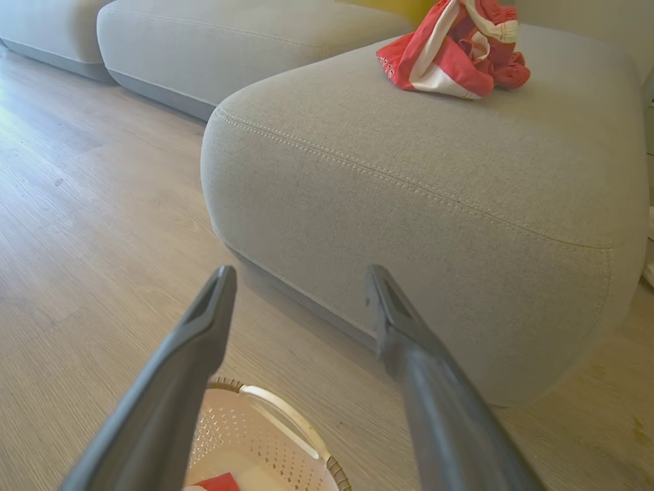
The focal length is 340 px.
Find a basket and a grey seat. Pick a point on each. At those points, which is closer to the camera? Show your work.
Basket: pixel (259, 436), depth ≈ 39.8 cm
Grey seat: pixel (422, 177), depth ≈ 33.4 cm
Comparison: 33.4 < 39.8
Closer to the camera: grey seat
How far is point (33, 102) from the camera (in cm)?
130.7
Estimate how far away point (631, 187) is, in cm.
32.5
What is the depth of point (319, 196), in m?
0.40
